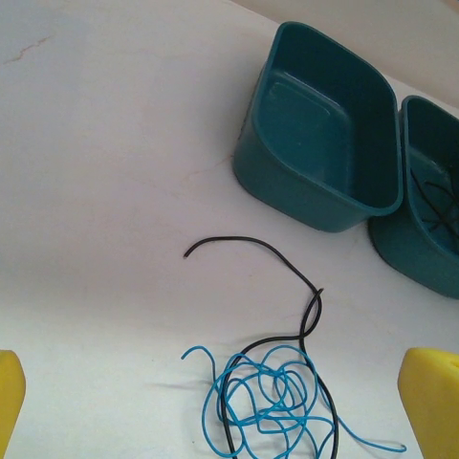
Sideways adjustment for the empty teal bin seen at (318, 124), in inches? right by 5.4 in
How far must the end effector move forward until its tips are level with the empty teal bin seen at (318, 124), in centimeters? about 40.4 cm
